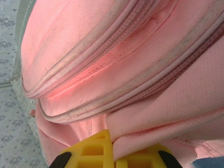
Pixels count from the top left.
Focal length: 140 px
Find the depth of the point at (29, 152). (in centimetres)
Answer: 69.7 cm
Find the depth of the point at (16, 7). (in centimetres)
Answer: 48.2 cm
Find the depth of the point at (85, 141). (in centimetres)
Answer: 7.4 cm
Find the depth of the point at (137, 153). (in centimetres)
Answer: 6.0 cm
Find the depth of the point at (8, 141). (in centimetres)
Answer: 67.6 cm
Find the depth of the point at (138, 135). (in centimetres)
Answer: 6.4 cm
